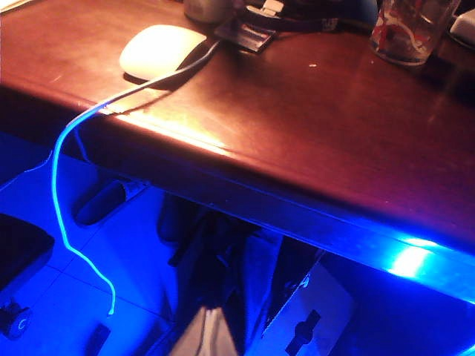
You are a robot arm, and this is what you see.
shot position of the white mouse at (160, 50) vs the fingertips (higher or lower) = Higher.
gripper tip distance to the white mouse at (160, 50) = 12 in.
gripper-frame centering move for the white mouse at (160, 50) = Left 3 in and up 1 in.
